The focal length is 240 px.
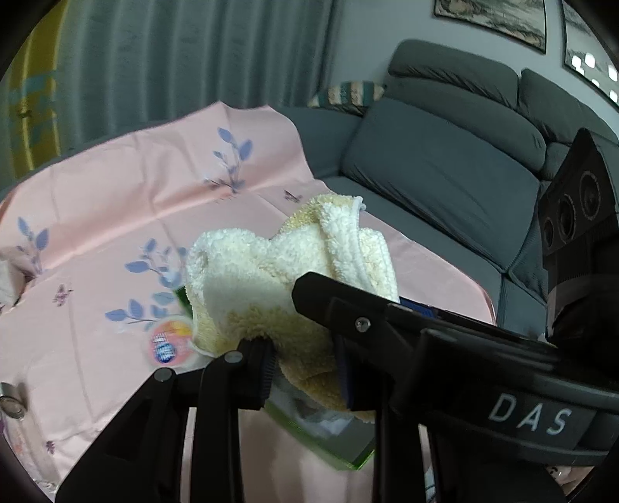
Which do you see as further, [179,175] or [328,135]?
[328,135]

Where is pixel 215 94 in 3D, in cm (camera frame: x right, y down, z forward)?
(-40.9, -68.5, 81.7)

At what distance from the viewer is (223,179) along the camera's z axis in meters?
0.546

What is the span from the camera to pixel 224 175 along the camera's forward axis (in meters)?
0.539

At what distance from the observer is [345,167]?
0.799 meters

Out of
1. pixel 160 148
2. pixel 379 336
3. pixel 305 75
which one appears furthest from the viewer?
pixel 305 75

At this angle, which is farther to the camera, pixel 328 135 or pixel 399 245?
pixel 328 135

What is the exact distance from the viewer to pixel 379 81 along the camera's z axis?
0.960m

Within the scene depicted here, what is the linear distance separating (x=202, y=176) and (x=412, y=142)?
0.619 m

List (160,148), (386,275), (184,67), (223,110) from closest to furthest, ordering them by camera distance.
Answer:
1. (386,275)
2. (160,148)
3. (223,110)
4. (184,67)

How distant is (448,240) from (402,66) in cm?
71.2

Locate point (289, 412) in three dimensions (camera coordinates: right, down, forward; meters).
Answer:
(-0.021, 0.172, 0.211)

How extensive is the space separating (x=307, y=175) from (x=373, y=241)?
25.26 inches

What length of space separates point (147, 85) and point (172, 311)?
2.818ft

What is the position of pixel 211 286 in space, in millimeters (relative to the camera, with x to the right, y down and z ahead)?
(-45, 16, 102)

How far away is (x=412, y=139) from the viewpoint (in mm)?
648

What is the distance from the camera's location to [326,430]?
201 mm

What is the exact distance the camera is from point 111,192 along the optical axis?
37.8 cm

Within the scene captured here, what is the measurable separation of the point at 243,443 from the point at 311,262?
0.224m

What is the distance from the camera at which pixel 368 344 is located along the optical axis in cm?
6.6

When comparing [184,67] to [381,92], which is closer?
[184,67]

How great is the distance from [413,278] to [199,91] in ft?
3.302

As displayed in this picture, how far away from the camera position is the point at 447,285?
43.2cm
